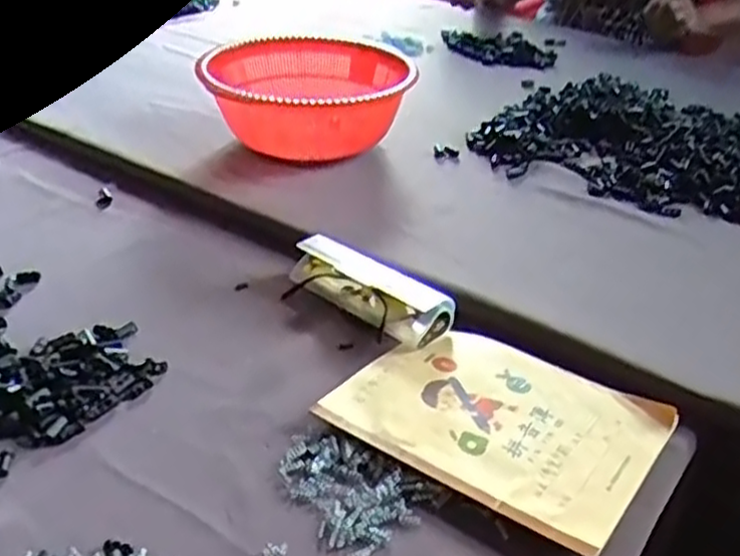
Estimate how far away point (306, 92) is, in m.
0.805
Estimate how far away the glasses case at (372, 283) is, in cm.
60.9
